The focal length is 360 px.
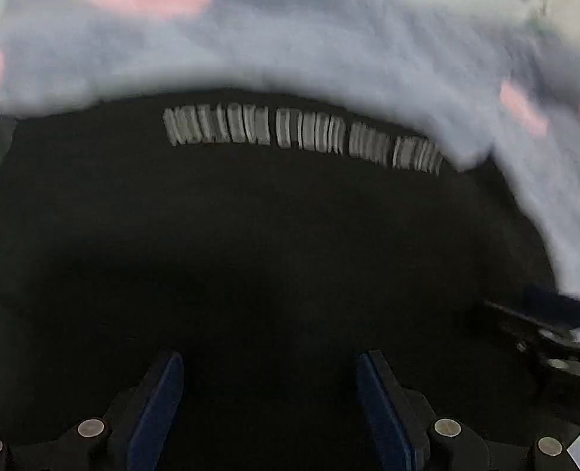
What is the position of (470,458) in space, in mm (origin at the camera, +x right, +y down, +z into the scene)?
(39, 46, 60)

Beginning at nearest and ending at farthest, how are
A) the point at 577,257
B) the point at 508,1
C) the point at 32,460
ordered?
the point at 32,460, the point at 577,257, the point at 508,1

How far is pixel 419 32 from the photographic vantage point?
53.7cm

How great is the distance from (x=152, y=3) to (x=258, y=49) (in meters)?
0.15

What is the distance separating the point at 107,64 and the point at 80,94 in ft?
0.16

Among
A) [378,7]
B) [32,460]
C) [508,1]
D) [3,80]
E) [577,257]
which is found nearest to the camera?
[32,460]

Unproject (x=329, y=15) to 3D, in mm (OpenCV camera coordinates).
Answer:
(63, -332, 475)

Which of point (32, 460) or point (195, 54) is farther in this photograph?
point (195, 54)

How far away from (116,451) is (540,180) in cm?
61.9

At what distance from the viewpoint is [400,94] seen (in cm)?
43.0

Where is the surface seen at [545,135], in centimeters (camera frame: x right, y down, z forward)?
(50.0, -20.4, 56.8)

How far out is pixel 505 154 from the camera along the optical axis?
1.518ft

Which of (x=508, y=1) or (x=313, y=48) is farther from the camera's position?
(x=508, y=1)

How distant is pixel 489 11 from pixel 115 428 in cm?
98.9

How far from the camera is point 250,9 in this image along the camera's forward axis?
423 millimetres

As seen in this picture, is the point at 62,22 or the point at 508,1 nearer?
the point at 62,22

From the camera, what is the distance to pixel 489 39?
2.001 ft

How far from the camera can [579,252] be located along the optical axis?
445 mm

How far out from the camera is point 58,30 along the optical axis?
0.28 metres

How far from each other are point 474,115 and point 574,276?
0.918 feet

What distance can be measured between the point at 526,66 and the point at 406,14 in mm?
318

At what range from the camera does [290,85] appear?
1.204ft

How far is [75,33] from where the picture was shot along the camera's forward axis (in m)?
0.28
